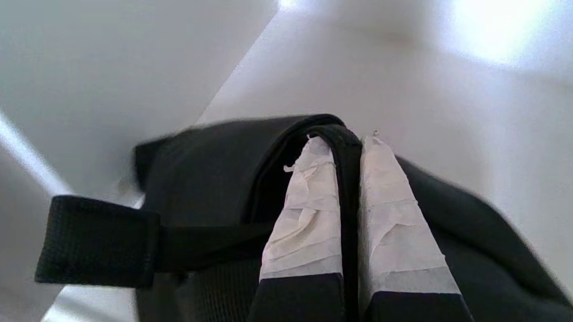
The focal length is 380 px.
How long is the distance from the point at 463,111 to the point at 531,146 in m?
0.101

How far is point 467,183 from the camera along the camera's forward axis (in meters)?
0.465

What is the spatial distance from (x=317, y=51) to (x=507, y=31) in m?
0.296

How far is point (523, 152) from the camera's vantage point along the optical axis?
1.610 ft

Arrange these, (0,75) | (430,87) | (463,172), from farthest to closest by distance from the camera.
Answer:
(430,87), (463,172), (0,75)

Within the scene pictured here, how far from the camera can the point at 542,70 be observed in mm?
583

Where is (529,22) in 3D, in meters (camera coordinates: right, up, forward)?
(0.360, 0.205, 0.539)

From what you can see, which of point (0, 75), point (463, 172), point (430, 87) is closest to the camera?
point (0, 75)

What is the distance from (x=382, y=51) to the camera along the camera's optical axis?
0.622 metres

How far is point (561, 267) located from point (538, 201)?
0.083 m

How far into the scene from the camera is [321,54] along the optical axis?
2.027 feet

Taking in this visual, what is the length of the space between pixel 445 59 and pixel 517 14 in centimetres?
11.6

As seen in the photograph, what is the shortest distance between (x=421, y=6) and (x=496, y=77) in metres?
0.163

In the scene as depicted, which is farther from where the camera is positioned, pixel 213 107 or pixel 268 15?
pixel 268 15

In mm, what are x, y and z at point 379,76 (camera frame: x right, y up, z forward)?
(147, 133, 587)

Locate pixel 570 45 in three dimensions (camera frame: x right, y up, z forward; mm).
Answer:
(425, 172, 539)

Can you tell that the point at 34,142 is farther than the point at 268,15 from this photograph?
No

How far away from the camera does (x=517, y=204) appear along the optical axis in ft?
1.459

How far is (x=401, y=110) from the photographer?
54.2 centimetres

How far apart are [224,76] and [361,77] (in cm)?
21.0

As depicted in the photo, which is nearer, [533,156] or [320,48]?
[533,156]

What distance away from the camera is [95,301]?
0.395m

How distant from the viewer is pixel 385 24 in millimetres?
639
